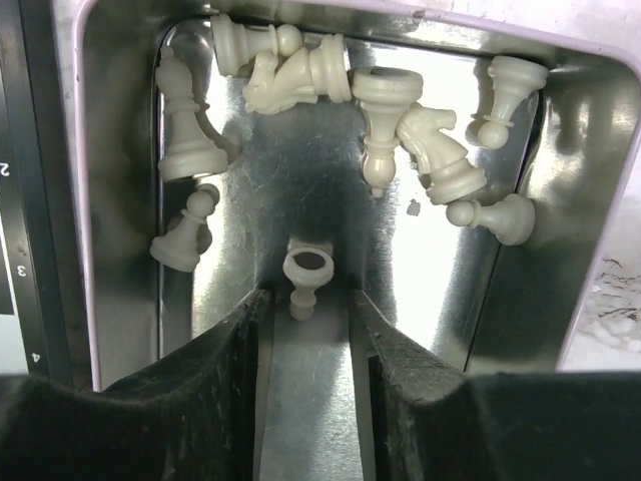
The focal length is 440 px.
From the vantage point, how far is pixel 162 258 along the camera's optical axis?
0.133 m

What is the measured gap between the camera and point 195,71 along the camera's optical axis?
0.128 meters

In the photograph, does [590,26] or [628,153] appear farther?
[590,26]

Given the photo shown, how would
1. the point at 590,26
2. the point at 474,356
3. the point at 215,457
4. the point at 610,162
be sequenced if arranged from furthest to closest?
the point at 474,356 > the point at 590,26 > the point at 610,162 > the point at 215,457

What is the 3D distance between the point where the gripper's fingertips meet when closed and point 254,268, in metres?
0.021

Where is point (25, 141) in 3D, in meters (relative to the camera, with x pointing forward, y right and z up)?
(0.123, -0.084, 0.028)

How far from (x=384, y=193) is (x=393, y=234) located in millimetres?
14

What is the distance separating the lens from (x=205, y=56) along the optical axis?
12.7 centimetres

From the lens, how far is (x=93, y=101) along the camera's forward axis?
90mm

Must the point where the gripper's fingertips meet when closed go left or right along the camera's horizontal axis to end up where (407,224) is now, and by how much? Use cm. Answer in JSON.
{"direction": "right", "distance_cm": 3.2}

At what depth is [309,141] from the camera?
0.444 ft

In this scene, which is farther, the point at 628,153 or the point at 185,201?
the point at 185,201

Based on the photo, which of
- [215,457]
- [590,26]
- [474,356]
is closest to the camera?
[215,457]

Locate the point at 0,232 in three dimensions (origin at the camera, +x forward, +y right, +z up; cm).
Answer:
(13.2, -9.7, 0.2)

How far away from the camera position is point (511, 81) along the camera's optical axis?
4.59 inches

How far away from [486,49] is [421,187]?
44 mm

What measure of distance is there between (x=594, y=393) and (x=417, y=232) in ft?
0.372

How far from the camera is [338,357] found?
0.525ft

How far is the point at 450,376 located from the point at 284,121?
9.0 centimetres

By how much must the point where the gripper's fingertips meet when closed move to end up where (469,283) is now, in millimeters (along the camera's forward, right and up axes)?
(1, 55, 5)

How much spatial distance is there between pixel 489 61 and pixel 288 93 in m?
0.059

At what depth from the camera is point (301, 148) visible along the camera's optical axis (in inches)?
5.36

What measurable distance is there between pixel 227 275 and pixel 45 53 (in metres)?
0.084

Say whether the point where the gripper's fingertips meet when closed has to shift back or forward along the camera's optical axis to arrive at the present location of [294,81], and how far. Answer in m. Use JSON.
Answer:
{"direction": "back", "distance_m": 0.031}

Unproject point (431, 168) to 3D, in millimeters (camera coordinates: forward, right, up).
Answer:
(128, 33, 21)

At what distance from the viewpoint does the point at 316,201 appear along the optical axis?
0.142 m

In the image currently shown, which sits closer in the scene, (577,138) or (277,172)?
(577,138)
